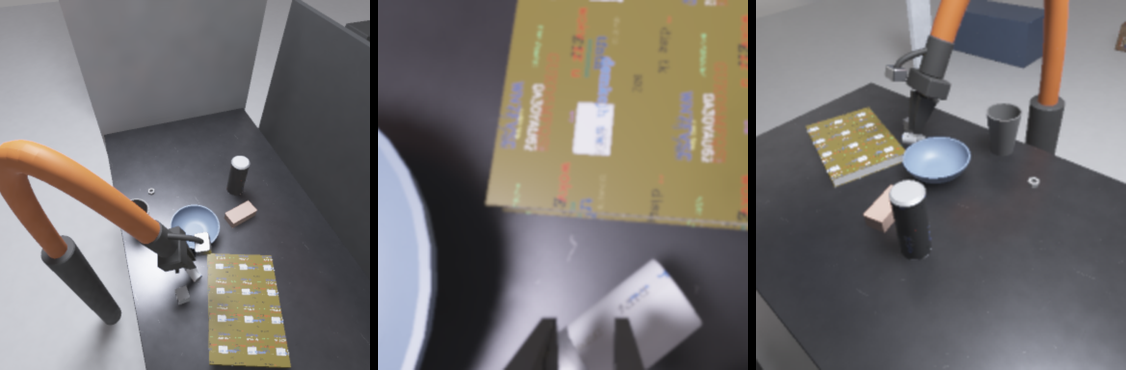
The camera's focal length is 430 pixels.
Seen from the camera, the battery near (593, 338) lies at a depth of 13.4 cm.
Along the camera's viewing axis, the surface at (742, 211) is 13.7 cm out.
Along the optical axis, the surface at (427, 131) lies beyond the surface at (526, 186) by 3.2 cm.
